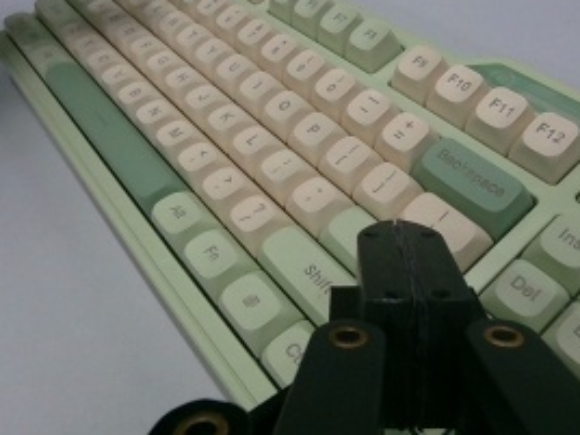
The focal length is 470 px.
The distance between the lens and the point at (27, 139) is 26.4 cm.
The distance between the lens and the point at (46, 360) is 18.0 cm.
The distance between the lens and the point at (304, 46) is 20.1 cm.
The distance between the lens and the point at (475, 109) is 15.3 cm.
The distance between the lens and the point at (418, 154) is 15.4 cm.
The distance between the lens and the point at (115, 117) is 20.9 cm.
